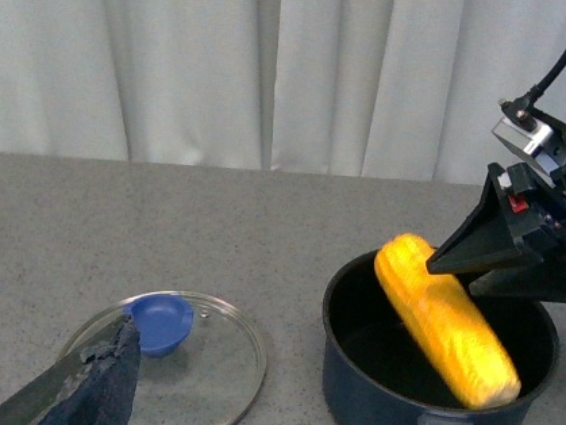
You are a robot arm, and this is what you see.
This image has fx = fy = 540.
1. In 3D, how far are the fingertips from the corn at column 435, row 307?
26.5 cm.
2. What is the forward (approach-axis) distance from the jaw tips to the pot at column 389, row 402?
Approx. 15.8 cm.
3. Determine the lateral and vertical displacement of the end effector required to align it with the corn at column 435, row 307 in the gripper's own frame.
The gripper should go 7.3 cm to the right and 15.1 cm down.
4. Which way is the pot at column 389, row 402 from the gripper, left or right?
I'm going with right.
